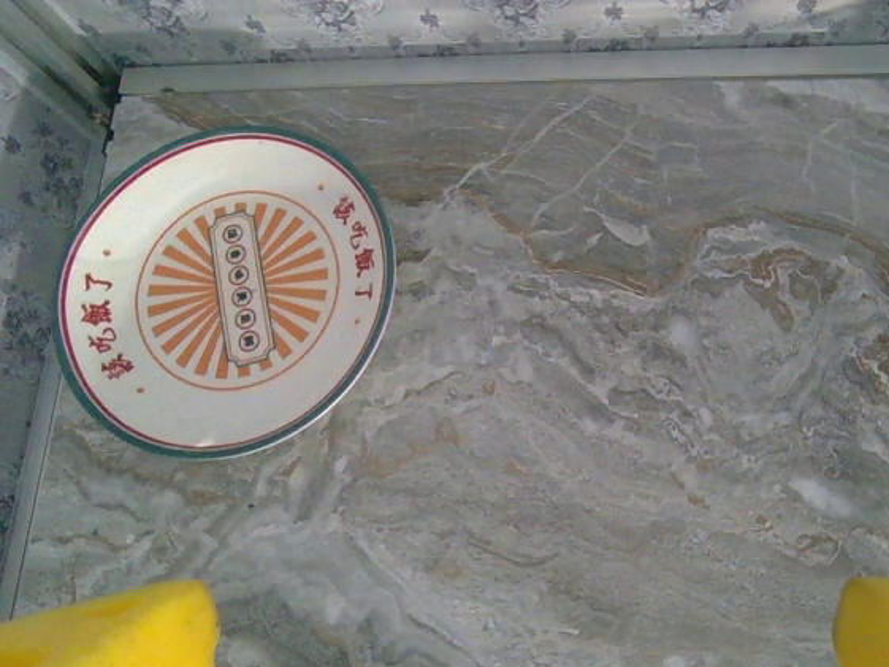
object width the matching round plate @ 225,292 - 0.19 metres
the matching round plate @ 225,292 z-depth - 0.36 metres
